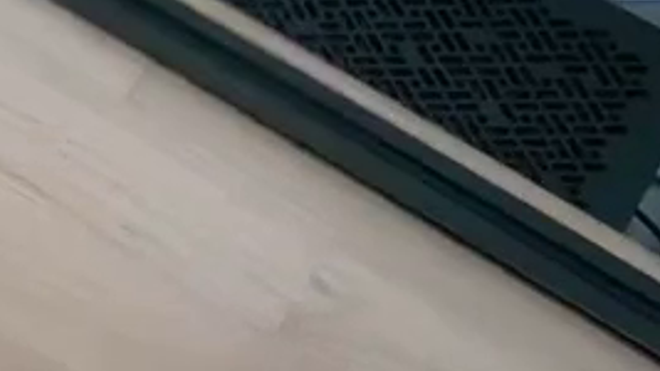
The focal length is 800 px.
Less than 400 mm from the camera: is that where pixel [307, 58] is? (yes/no)
Yes
Say the depth of pixel [327, 273]. [mm]
Roughly 279 mm
Quick one: depth of pixel [65, 174] (mm)?
Roughly 285 mm
camera to pixel [82, 33] distance pls
[mm]
Roughly 297 mm
Can you tell if pixel [154, 139] is more than 700 mm away from the camera? (yes/no)
No
